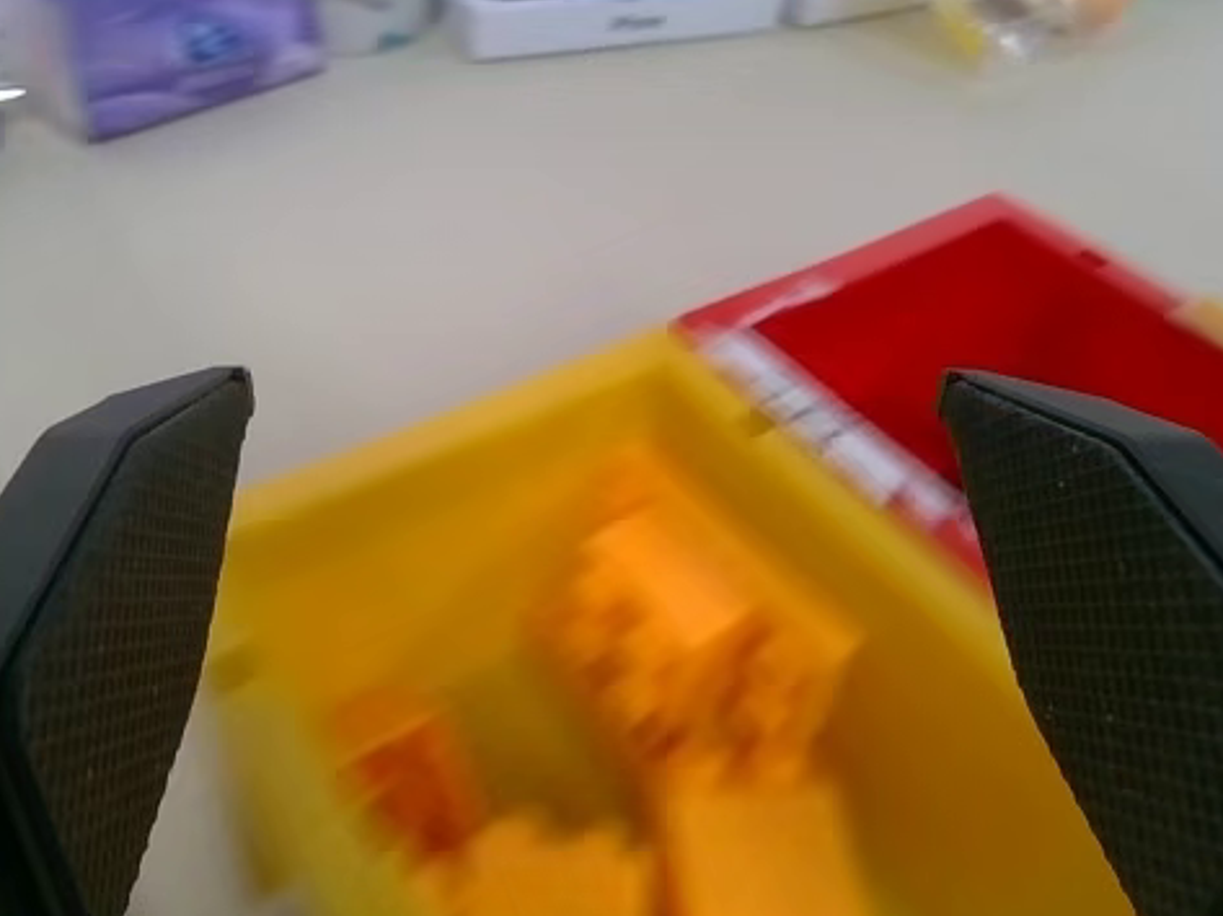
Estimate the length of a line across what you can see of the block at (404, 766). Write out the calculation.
True size ≈ 3.3 cm
Opposite edges: (370, 692), (444, 852)
Size in the image = √((444 - 370)² + (852 - 692)²) = 176 px
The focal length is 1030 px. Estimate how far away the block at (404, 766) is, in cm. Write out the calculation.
Depth = focal length × true size / size in the image = 1030 × 3.3 / 176 = 19.3 cm
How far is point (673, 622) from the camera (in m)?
0.187
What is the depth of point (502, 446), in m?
0.200
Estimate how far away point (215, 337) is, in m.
0.329
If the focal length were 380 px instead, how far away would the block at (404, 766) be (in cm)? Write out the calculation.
Depth = focal length × true size / size in the image = 380 × 3.3 / 176 = 7.1 cm
